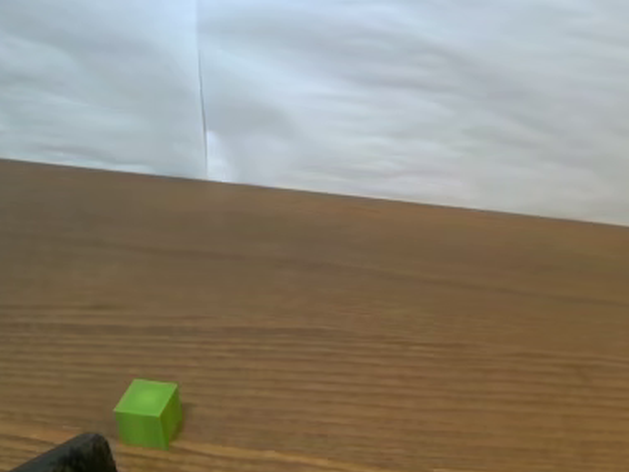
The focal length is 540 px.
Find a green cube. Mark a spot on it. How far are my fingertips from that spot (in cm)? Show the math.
Where the fingertips would meet: at (383, 461), depth ≈ 9.8 cm
Green cube: at (149, 411), depth ≈ 29.3 cm
Forward = object depth − fingertip depth = 29.3 − 9.8 = 19.5 cm
Right of the fingertips ≈ -12.7 cm
Down from the fingertips ≈ 3.1 cm
Distance = √(forward² + right² + down²) = √(19.5² + (-12.7)² + 3.1²) = 23.5 cm
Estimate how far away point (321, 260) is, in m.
0.494
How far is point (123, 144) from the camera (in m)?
0.615
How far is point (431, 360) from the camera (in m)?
0.390
